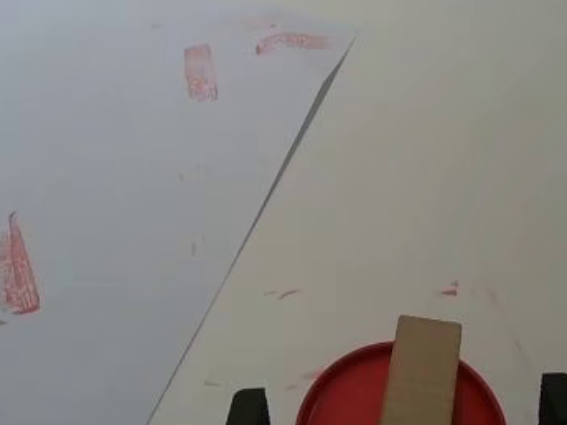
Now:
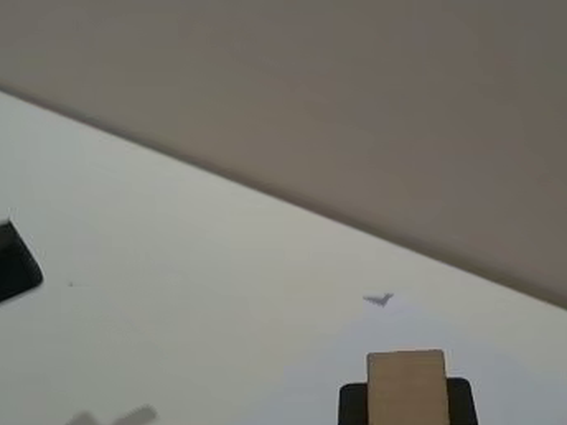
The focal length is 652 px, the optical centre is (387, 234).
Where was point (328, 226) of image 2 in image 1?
out of view
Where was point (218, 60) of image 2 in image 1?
out of view
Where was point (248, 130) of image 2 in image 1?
out of view
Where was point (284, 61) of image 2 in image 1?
out of view
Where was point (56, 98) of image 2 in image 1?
out of view
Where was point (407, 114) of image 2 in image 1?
out of view
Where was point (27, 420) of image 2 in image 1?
out of view
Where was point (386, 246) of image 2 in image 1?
out of view
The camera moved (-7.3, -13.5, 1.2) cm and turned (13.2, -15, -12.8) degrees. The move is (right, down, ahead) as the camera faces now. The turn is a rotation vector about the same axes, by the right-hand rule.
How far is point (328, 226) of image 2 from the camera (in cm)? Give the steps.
Same point in image 1: out of view, so can't triangulate
Estimated depth ≈ 46.2 cm
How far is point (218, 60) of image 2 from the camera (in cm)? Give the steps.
Same point in image 1: out of view, so can't triangulate
Estimated depth ≈ 44.8 cm
